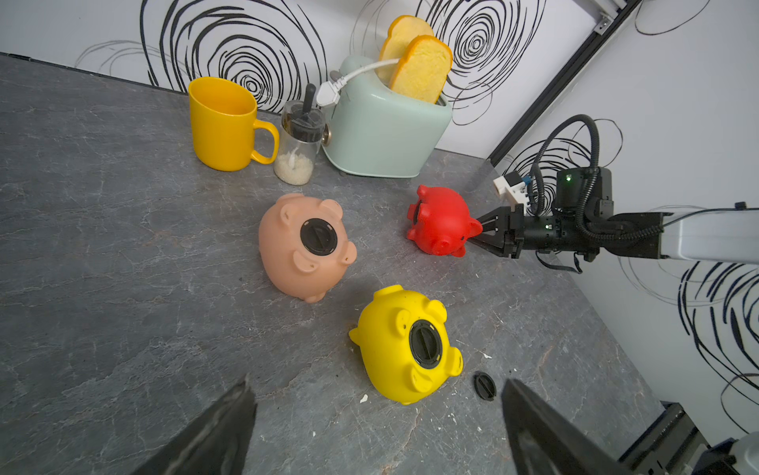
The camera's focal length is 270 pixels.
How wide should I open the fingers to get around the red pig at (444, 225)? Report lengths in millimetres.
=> about 104 millimetres
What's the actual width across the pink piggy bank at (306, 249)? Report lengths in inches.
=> about 4.3 inches
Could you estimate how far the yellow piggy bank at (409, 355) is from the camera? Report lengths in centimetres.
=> about 26.4 centimetres
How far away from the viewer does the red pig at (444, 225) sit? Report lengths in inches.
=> about 17.4 inches
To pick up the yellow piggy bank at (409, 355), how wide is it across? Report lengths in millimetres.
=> about 98 millimetres
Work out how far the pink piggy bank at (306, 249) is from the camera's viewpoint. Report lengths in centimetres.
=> about 28.5 centimetres
